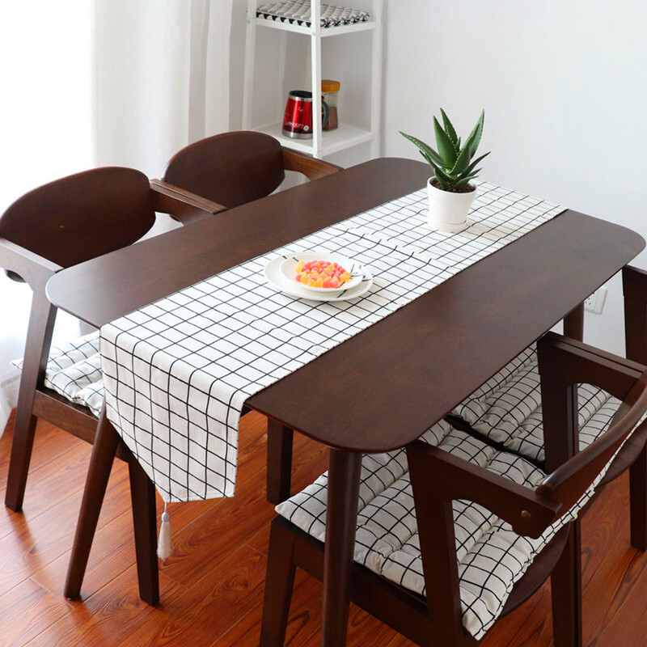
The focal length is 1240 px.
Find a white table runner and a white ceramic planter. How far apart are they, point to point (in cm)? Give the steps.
White table runner: pixel (272, 331), depth ≈ 222.9 cm
White ceramic planter: pixel (448, 209), depth ≈ 267.7 cm
Offset across the image ≈ 44.7 cm
Depth offset = 267.7 − 222.9 = 44.8 cm
Straight-line distance = √(offset across the image² + depth offset²) = √(44.7² + 44.8²) = 63.3 cm
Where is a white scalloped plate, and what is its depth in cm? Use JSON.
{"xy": [310, 292], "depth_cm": 234.4}
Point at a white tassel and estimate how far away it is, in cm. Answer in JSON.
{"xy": [164, 537], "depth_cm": 244.8}
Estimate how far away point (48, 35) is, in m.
3.021
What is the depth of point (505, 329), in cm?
229.8
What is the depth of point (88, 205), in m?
2.747
